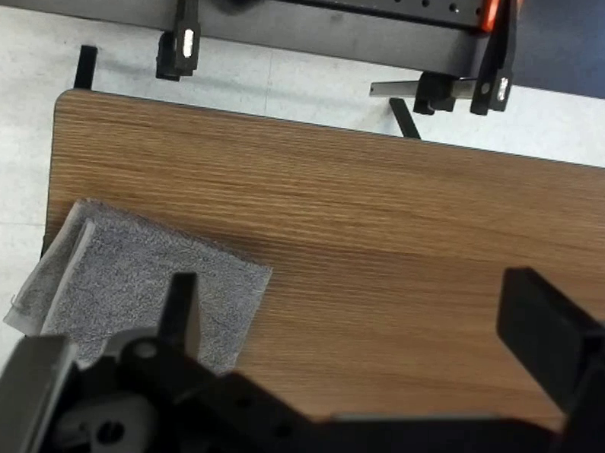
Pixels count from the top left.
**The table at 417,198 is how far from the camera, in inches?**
About 20.8 inches.

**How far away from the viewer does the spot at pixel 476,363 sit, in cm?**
It's 59.2 centimetres away.

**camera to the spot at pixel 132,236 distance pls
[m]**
It's roughly 0.440 metres from the lens.

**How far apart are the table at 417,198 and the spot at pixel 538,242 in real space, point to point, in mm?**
About 140 millimetres.

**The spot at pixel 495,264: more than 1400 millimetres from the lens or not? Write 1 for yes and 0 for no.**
0

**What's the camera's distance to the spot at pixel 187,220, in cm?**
Looks like 47.6 centimetres.

